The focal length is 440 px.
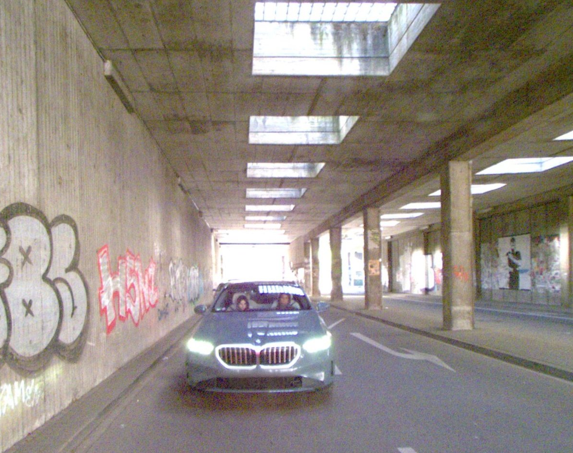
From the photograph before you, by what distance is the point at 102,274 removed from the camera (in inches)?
249

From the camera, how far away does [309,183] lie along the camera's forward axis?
15662 mm

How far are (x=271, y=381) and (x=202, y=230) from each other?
1878 centimetres

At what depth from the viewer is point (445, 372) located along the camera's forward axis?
7255mm

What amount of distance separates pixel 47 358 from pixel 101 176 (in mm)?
3140

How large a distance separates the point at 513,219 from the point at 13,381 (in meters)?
23.8

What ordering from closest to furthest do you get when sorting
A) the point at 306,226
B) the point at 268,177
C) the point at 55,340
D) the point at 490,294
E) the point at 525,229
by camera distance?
1. the point at 55,340
2. the point at 268,177
3. the point at 525,229
4. the point at 490,294
5. the point at 306,226

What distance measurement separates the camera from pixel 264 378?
475 centimetres

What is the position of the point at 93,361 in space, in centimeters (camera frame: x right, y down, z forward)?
(-271, 188, 569)

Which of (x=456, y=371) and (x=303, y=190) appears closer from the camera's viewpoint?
(x=456, y=371)

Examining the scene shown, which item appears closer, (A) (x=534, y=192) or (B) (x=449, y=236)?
(B) (x=449, y=236)

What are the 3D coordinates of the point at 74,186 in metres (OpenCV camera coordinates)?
(-2.75, -0.50, 5.50)

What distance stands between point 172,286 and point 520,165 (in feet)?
40.2

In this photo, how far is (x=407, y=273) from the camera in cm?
3699

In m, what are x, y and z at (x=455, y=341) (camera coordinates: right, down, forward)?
(3.69, 2.58, 9.86)

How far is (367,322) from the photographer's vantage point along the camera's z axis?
1487 centimetres

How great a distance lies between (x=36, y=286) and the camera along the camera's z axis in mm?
4234

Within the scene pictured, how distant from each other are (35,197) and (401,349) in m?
7.80

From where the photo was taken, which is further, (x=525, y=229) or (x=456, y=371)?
(x=525, y=229)

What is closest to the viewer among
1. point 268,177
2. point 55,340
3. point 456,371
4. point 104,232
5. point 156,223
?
point 55,340

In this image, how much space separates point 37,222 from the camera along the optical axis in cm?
439

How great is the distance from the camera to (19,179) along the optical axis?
4096mm

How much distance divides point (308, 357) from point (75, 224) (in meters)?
3.37
